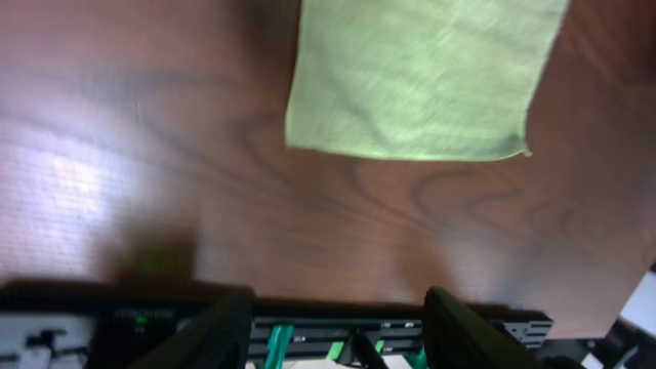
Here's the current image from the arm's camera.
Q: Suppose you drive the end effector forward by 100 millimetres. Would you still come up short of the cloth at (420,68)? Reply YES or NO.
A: YES
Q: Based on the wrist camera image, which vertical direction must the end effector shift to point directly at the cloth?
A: up
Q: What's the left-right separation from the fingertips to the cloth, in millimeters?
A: 89 millimetres right
